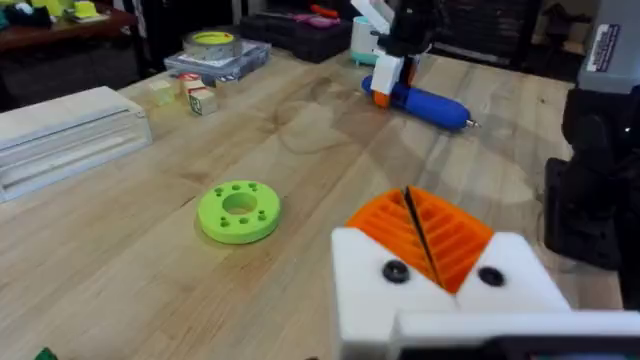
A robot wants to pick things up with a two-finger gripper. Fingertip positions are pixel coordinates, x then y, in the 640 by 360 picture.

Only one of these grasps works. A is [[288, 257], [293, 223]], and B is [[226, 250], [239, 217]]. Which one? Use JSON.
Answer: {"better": "B", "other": "misses"}

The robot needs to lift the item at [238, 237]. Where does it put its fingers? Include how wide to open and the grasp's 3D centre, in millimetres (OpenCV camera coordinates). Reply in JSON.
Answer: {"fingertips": [[223, 257], [240, 210]], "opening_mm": 69, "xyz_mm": [-89, 51, 383]}

